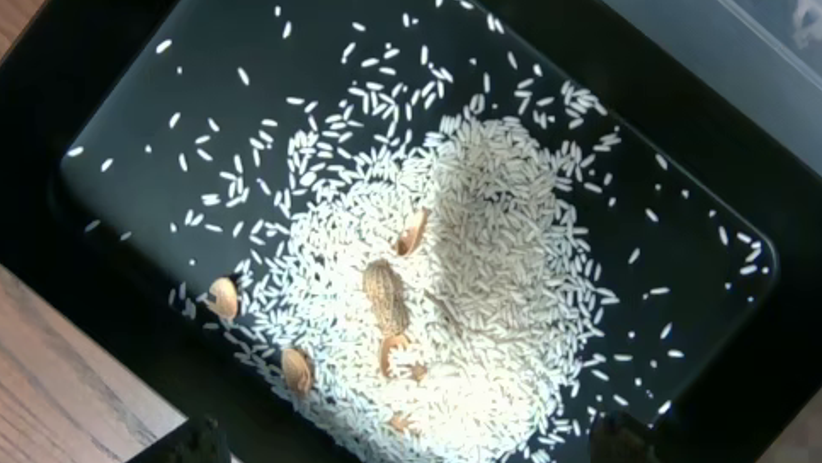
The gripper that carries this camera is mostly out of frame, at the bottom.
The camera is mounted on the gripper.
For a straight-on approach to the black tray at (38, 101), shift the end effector 0.129 m left and 0.033 m up.
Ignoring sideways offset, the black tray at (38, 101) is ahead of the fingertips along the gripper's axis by 0.127 m.
